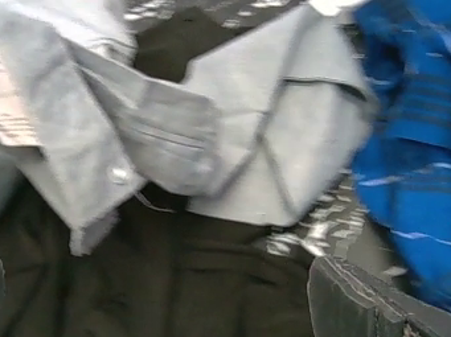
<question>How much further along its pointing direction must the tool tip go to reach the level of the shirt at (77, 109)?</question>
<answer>approx. 12.2 centimeters</answer>
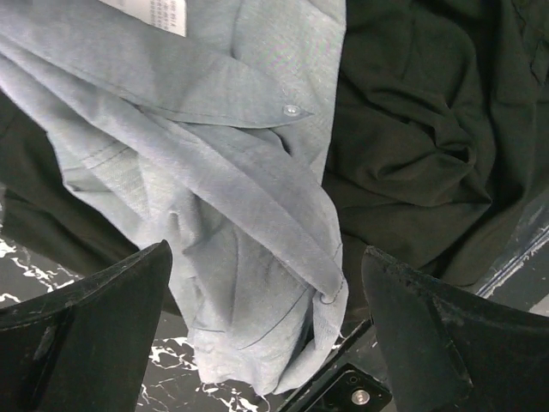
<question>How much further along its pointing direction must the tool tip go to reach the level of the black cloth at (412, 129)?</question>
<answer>approx. 13.0 centimeters</answer>
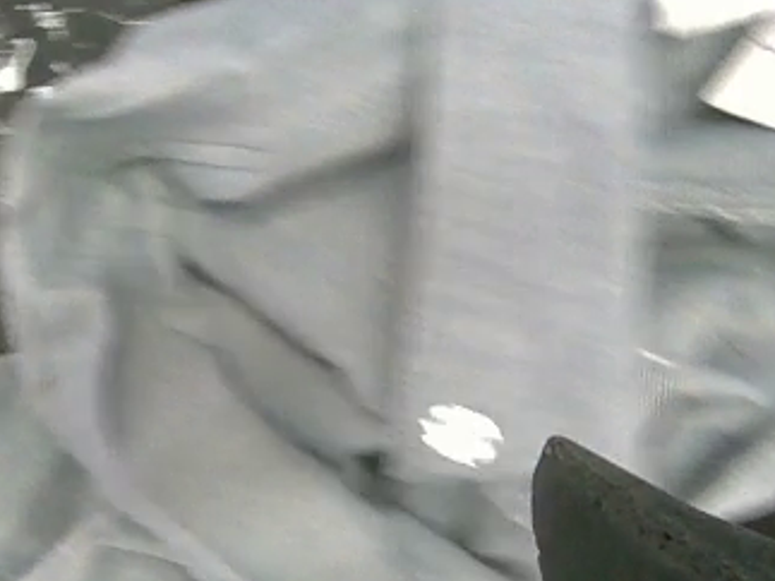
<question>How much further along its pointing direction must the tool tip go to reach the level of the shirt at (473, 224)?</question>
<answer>approx. 5.9 centimeters</answer>
